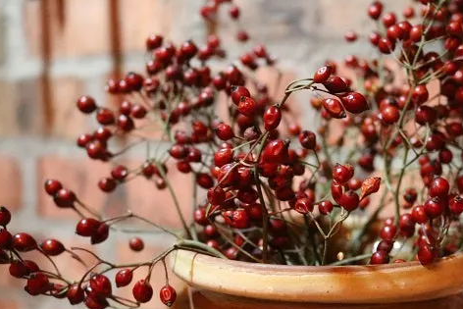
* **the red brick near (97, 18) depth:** 1.55 m.
